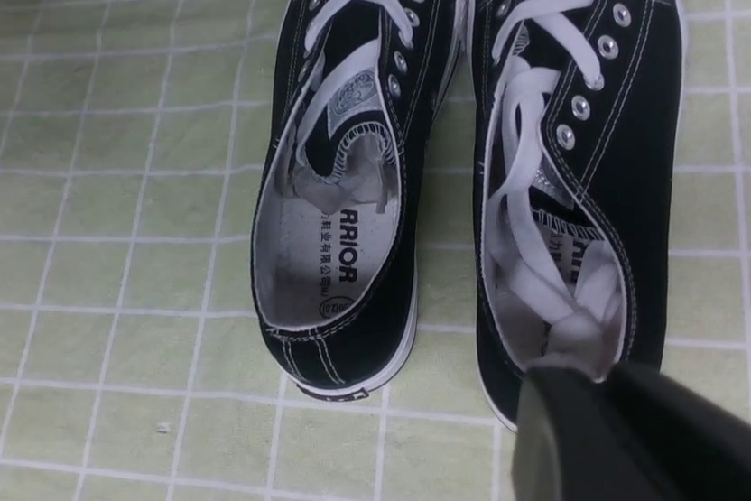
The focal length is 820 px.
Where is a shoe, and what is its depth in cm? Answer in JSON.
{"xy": [375, 15], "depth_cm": 35.3}
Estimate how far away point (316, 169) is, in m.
0.363
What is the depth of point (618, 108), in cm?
33.4
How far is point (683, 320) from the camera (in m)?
0.342
